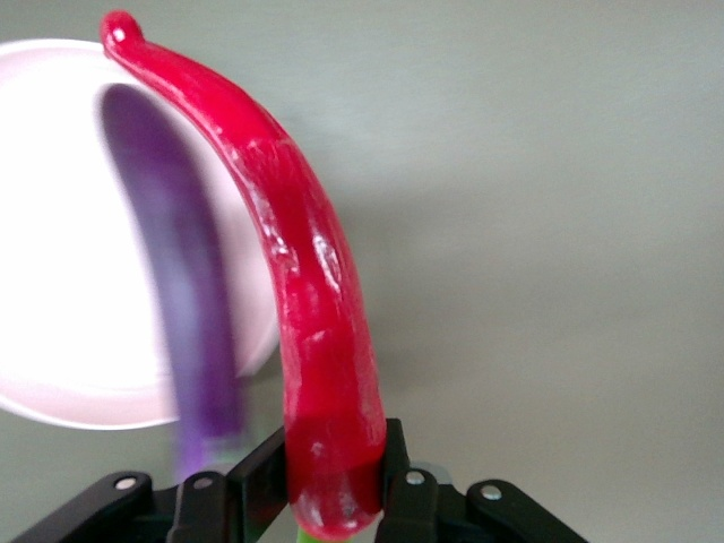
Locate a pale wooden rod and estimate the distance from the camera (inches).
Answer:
I can't see the pale wooden rod here.
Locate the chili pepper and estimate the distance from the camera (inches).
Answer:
301,260, 4.1 inches
